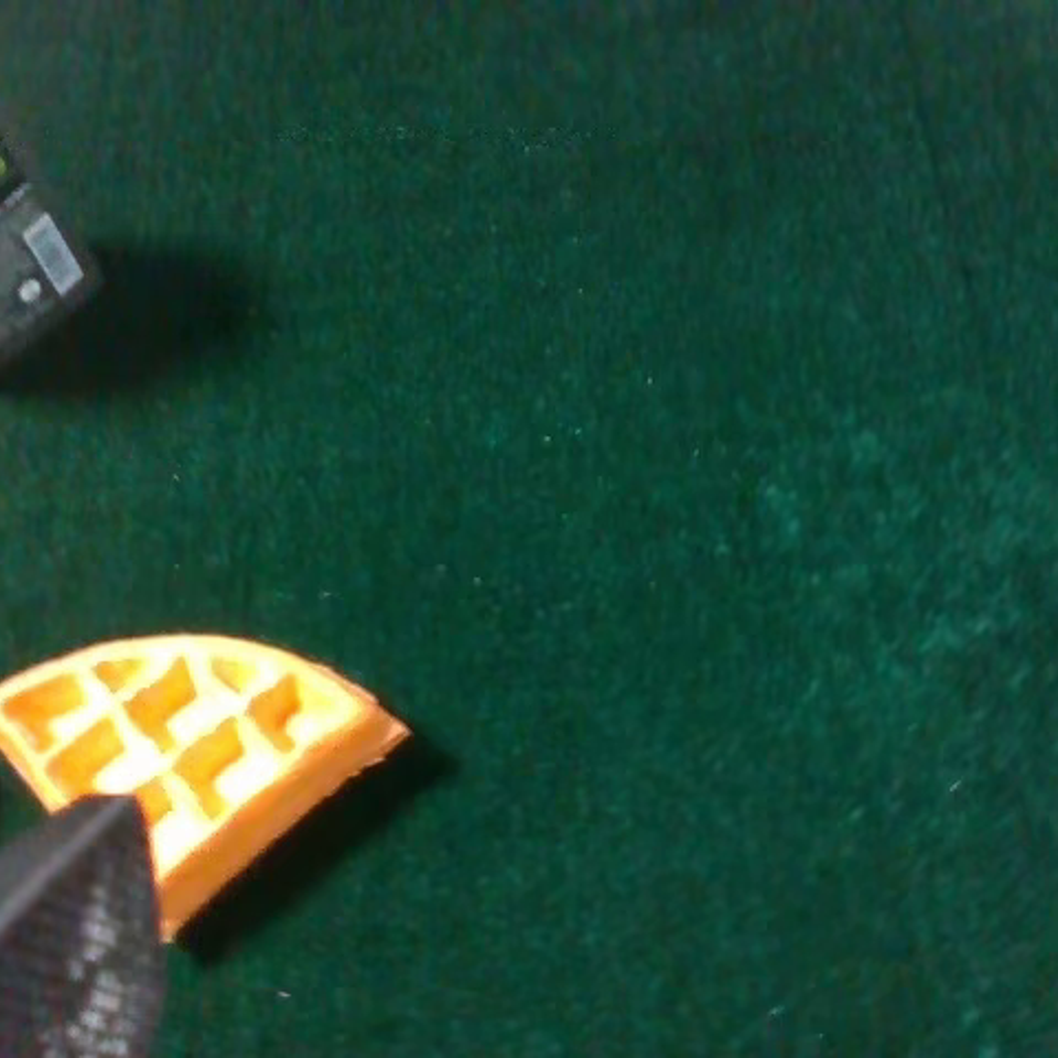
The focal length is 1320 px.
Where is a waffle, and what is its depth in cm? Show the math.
Pixel: (225, 732)
Opposite edges: (117, 641), (280, 832)
Apparent size = √((280 - 117)² + (832 - 641)²) = 251 px
Actual size ≈ 7.0 cm
Depth = focal length × actual size / apparent size = 1320 × 7.0 / 251 = 36.8 cm
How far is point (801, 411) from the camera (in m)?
0.45
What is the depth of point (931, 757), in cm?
39.3
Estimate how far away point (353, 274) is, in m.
0.47
